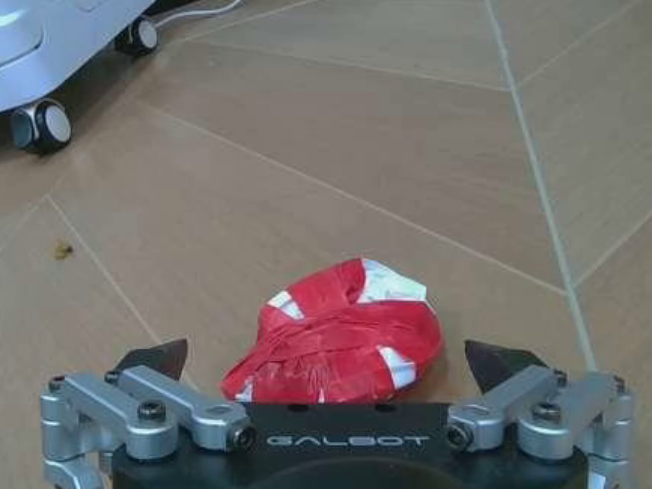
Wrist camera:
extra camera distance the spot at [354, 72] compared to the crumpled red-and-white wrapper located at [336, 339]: 29cm.
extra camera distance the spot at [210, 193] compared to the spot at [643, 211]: 15cm.
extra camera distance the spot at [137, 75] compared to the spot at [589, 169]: 43cm.
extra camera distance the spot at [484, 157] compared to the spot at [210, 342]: 5cm.
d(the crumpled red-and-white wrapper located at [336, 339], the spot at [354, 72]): 35cm.
